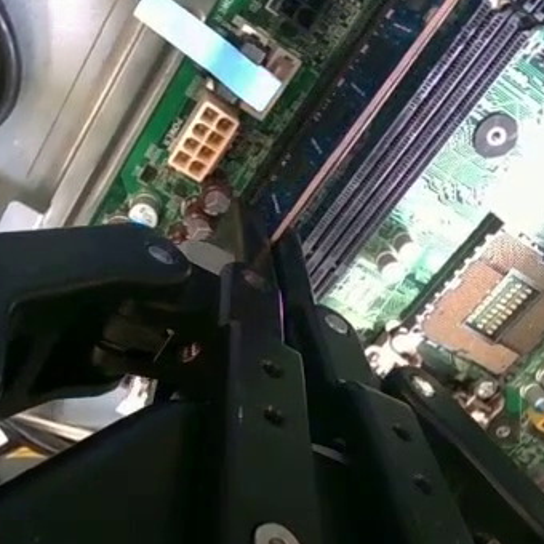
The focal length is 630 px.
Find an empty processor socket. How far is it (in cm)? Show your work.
Location: (503, 298)
Edges: (460, 356), (543, 258)
Size in the image = √((543 - 460)² + (356 - 258)²) = 128 px
Real size ≈ 3.9 cm
Depth = focal length · real size / size in the image = 630 · 3.9 / 128 = 19.2 cm
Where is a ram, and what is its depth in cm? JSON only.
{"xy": [400, 64], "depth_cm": 13.0}
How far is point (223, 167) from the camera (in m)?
0.16
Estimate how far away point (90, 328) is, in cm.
10.2
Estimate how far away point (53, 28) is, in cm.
16.3
